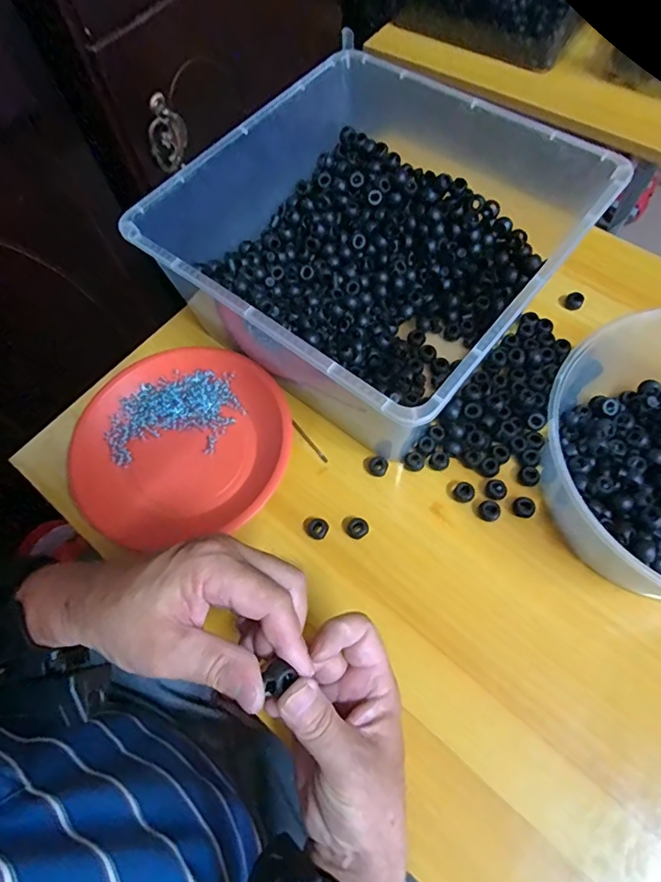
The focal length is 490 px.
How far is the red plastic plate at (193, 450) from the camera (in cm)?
45.4
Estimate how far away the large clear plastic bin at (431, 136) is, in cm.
44.7
